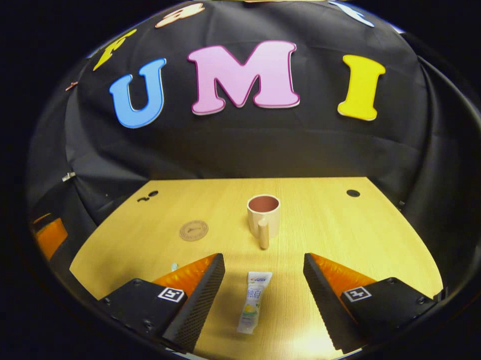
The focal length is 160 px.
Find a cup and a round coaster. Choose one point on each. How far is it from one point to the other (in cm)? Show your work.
Cup: at (263, 204), depth ≈ 41.1 cm
Round coaster: at (194, 229), depth ≈ 42.8 cm
Difference across the image ≈ 22.3 cm
Depth difference = 42.8 - 41.1 = 1.7 cm
Total distance = sqrt(difference across the image^2 + depth difference^2) = sqrt(22.3^2 + 1.7^2) = 22.4 cm
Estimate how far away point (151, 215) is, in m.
0.485
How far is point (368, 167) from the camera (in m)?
0.600
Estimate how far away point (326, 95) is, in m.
0.429
